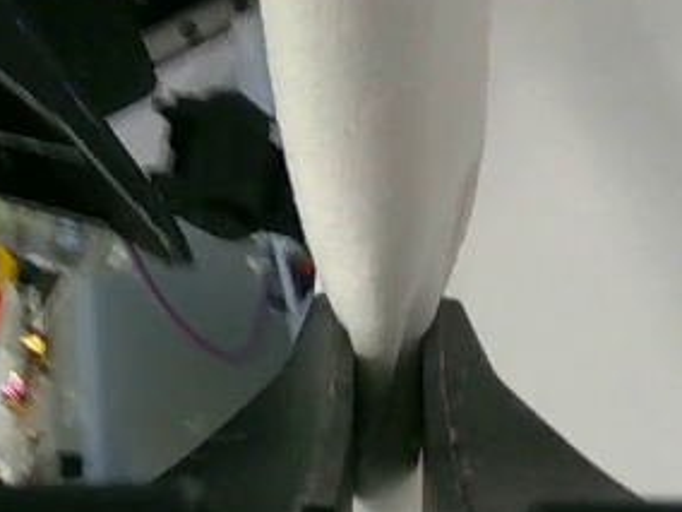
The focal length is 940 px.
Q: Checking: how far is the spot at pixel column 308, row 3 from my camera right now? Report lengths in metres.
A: The camera is 0.099 meters from the spot at pixel column 308, row 3.
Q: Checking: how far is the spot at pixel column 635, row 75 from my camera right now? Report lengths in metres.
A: The camera is 0.490 meters from the spot at pixel column 635, row 75.
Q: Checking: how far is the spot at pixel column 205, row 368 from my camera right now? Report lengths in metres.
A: The camera is 0.820 meters from the spot at pixel column 205, row 368.
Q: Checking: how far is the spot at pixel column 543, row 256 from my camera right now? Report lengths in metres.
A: The camera is 0.520 meters from the spot at pixel column 543, row 256.
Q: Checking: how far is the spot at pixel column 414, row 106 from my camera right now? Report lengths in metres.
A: The camera is 0.105 meters from the spot at pixel column 414, row 106.
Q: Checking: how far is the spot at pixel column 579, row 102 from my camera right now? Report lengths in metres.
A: The camera is 0.520 meters from the spot at pixel column 579, row 102.
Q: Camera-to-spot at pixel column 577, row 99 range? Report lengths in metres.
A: I'd estimate 0.522 meters.
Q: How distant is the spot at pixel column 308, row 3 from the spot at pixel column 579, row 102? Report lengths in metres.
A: Best guess: 0.447 meters.
